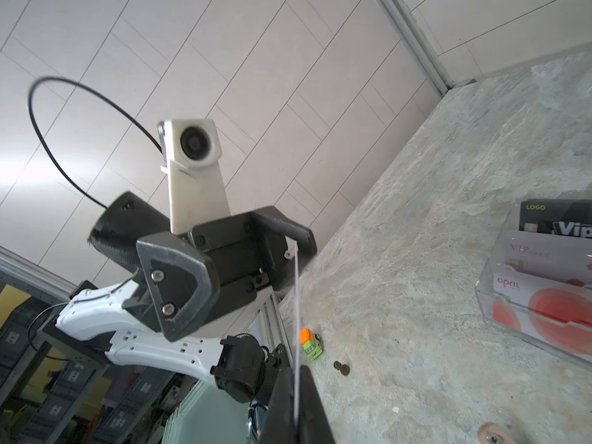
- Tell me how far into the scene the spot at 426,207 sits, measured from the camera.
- ~48.5 centimetres.
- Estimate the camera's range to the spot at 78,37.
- ~56.2 centimetres.
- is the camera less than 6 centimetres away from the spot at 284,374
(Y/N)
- N.
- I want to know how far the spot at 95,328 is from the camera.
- ~33.0 centimetres.
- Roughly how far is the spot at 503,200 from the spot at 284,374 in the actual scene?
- ~42.9 centimetres.
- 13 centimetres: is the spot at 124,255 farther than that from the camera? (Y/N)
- Y.
